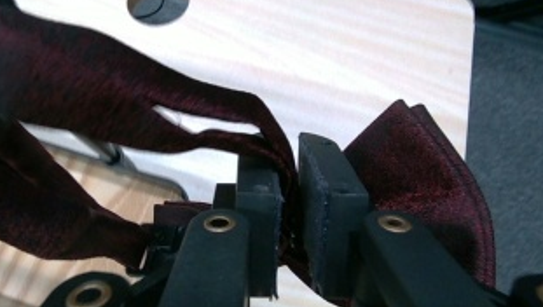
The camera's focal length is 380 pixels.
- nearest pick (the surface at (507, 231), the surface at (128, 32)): The surface at (128, 32).
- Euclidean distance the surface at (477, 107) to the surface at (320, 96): 94 centimeters.
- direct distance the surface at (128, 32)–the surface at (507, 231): 99 centimeters.
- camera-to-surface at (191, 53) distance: 28 centimeters.
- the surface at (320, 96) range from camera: 28 centimeters.
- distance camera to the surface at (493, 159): 101 centimeters.
